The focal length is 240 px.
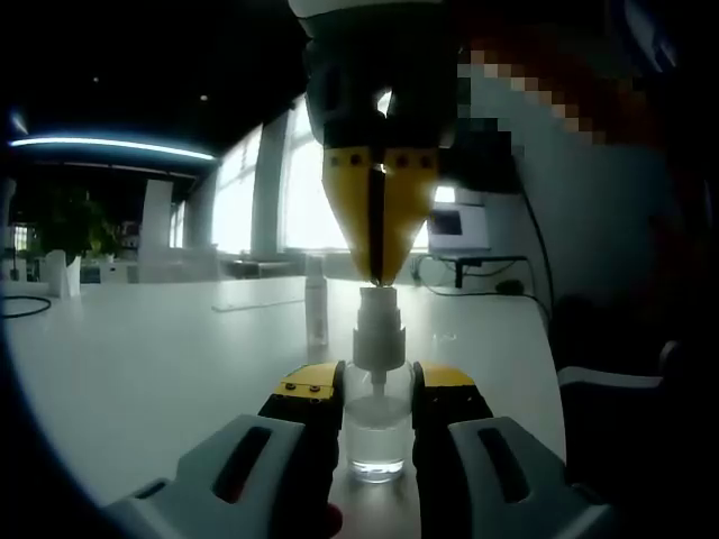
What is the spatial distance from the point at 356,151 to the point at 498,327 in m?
0.375

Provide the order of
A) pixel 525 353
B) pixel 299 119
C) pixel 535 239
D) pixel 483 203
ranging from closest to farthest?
1. pixel 525 353
2. pixel 535 239
3. pixel 483 203
4. pixel 299 119

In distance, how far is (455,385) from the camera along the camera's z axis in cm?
7.9

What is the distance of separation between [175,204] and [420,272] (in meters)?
5.636

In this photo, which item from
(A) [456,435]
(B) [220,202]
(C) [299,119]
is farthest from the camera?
(B) [220,202]

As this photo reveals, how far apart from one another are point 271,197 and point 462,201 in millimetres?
2075

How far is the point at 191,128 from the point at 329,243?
2.915 metres

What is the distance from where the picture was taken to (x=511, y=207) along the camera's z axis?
104.7 centimetres

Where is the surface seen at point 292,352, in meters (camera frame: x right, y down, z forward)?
(-0.090, 0.113, 0.270)

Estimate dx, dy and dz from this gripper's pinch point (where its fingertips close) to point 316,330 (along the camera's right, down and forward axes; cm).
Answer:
(-6.1, 4.1, 17.3)

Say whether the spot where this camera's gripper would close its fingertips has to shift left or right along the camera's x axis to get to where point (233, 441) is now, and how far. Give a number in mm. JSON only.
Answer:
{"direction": "left", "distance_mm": 33}

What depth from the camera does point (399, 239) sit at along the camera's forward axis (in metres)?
0.097

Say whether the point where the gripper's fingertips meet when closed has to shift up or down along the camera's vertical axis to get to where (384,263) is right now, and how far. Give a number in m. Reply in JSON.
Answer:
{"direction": "up", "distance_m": 0.049}

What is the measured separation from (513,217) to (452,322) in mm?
946

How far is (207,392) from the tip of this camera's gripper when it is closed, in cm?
14.8

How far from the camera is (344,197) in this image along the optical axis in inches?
3.82

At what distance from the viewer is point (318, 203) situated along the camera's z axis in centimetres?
206.3

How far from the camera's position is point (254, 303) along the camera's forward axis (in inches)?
21.57

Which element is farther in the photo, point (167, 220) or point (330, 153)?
point (167, 220)

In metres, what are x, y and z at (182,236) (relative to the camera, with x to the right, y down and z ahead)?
(-4.266, -0.557, 4.364)

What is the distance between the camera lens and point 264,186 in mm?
2570

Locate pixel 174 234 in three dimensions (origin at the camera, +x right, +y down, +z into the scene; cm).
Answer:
(-433.2, -59.4, 413.3)

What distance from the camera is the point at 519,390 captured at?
0.500 feet

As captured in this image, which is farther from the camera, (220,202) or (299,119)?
(220,202)

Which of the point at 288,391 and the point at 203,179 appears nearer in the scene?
the point at 288,391

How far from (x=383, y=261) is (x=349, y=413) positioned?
0.068 metres

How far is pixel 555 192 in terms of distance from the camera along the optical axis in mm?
886
